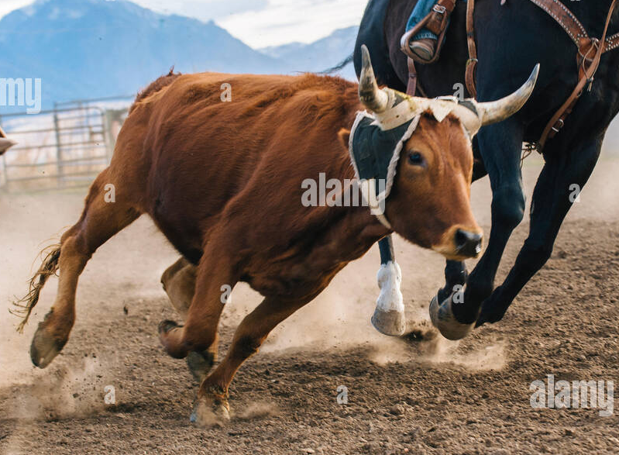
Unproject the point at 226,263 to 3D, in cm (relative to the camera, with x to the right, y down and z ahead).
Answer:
(-36, 16, 388)

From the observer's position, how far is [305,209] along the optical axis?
3.77 metres

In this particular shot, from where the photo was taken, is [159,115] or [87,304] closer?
[159,115]

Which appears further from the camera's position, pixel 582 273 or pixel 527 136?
pixel 582 273

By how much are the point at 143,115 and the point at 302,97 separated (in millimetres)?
1080

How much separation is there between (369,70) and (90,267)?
6.12m

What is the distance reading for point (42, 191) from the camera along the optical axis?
1714cm

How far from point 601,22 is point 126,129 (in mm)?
2508

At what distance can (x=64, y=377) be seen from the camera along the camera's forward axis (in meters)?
5.12

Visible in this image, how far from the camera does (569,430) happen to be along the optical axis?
11.8 feet

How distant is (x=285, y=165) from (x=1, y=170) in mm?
15760

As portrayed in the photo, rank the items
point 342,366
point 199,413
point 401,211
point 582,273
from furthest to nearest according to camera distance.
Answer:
point 582,273 > point 342,366 > point 199,413 > point 401,211

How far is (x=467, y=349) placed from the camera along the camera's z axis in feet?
16.8

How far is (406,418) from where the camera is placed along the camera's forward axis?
400 cm

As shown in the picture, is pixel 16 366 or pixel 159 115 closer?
pixel 159 115

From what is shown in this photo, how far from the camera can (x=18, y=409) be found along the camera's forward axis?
179 inches

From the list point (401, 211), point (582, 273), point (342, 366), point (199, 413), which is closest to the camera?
point (401, 211)

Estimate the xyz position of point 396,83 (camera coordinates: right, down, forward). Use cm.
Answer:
(57, -94, 584)

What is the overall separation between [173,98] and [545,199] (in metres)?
2.02

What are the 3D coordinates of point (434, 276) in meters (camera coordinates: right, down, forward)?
(1.02, 0.40, 7.25)

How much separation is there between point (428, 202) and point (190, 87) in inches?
71.5

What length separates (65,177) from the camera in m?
18.2

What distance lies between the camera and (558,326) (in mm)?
5320
